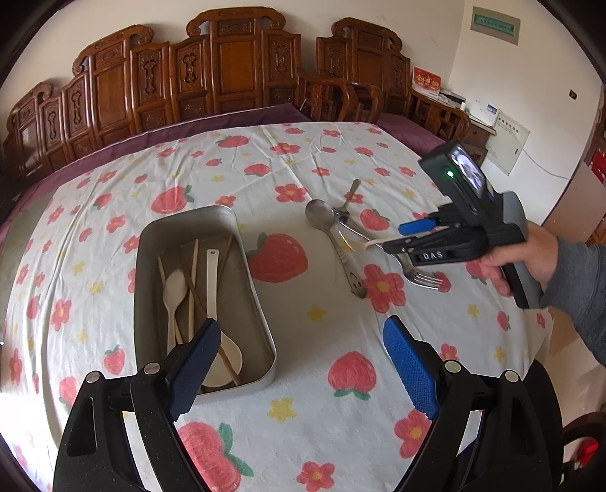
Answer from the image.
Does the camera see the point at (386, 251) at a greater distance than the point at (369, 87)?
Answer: No.
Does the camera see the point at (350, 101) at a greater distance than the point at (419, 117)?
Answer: No.
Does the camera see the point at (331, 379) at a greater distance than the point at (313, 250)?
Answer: No.
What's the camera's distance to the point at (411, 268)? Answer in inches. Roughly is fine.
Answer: About 12 in.
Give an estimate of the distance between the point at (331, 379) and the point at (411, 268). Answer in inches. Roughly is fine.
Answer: About 7 in.
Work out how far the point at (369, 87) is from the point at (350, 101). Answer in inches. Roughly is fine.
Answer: About 6 in.
